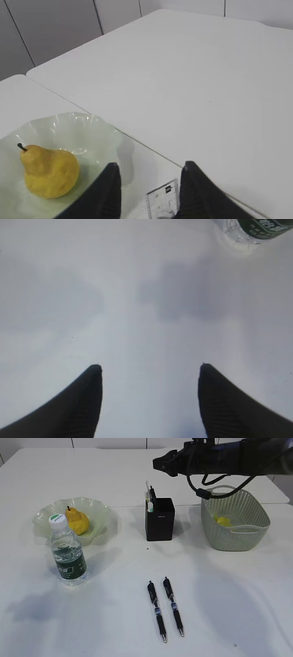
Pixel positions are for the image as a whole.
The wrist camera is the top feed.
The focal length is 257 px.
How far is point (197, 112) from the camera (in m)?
0.498
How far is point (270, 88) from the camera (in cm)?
52.0
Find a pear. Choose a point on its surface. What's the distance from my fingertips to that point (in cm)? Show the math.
Where the fingertips would meet: at (148, 169), depth: about 12.1 cm
Pear: at (50, 169), depth: about 35.6 cm
Ahead = object depth - fingertip depth = 35.6 - 12.1 = 23.5 cm
Right of the fingertips: about -13.8 cm
Down from the fingertips: about 4.9 cm
Total distance = sqrt(ahead^2 + right^2 + down^2) = sqrt(23.5^2 + (-13.8)^2 + 4.9^2) = 27.7 cm
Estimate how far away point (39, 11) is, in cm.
128.9
